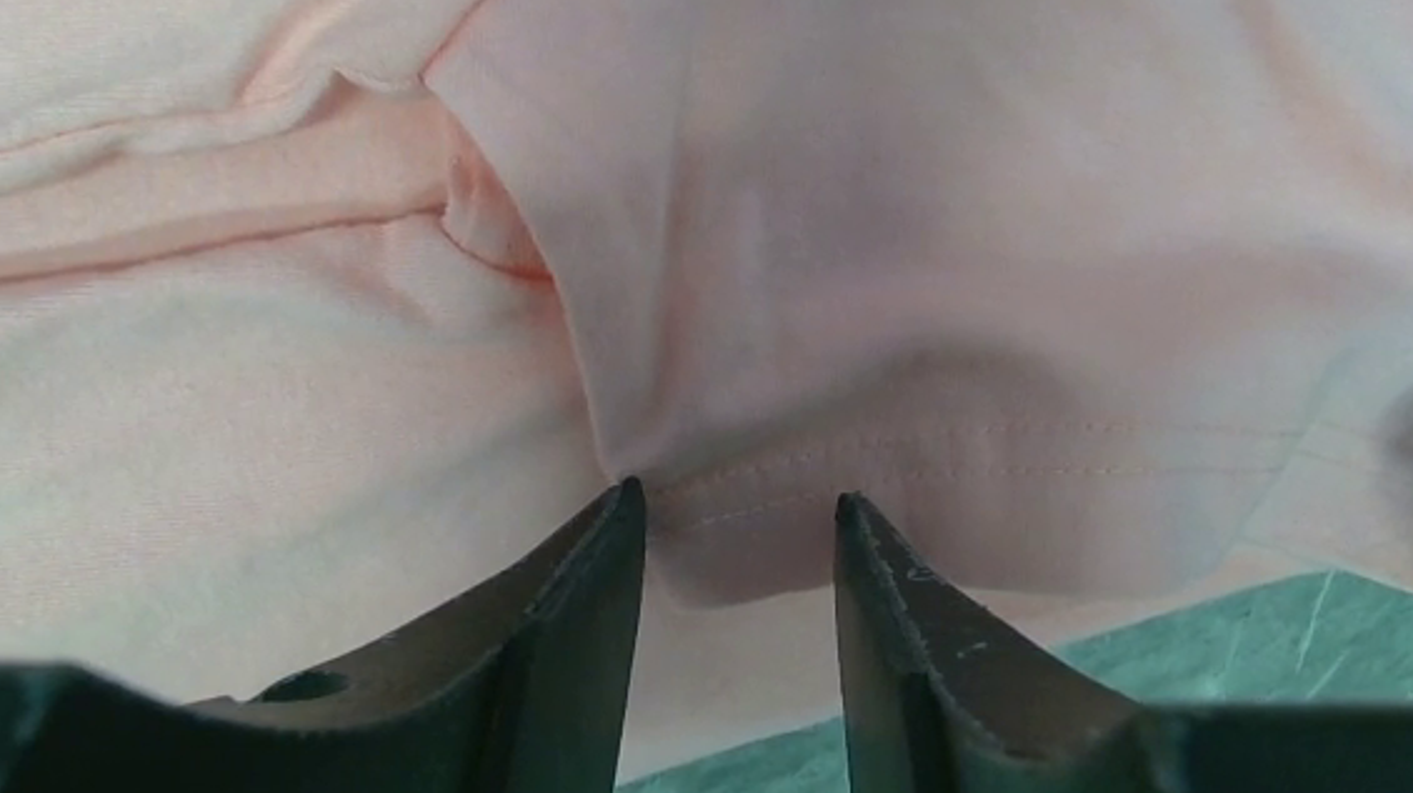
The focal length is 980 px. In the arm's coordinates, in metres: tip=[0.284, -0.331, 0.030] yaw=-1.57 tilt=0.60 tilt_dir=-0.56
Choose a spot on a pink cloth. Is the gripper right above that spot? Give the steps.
Pink cloth: at (1066, 171)
Spot straight below the gripper: (723, 491)
Offset right in the image ≈ 0.058 m
Offset up in the image ≈ 0.048 m
Image right, in the arm's axes = (cos(yaw), sin(yaw)) = (cos(-1.57), sin(-1.57)) = (0.001, -1.000)
Image up, in the arm's axes = (-sin(yaw), cos(yaw)) = (1.000, 0.001)
Move = offset right × image right + offset up × image up = 0.058 × (0.001, -1.000) + 0.048 × (1.000, 0.001) = (0.048, -0.058) m
New position = tip + move = (0.284, -0.331) + (0.048, -0.058) = (0.332, -0.389) m
Distance to move = √(0.048² + (-0.058)²) = 0.075 m
Lined up (within 0.02 m)? 0.075 ≥ 0.02, so no
